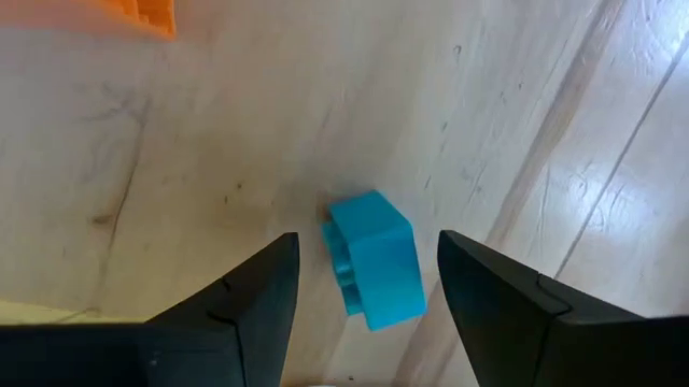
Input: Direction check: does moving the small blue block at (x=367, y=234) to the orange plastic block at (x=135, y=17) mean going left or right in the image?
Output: Left
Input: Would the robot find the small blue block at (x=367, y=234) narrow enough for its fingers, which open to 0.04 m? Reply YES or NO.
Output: YES
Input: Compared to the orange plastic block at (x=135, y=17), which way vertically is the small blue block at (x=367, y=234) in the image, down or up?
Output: Down
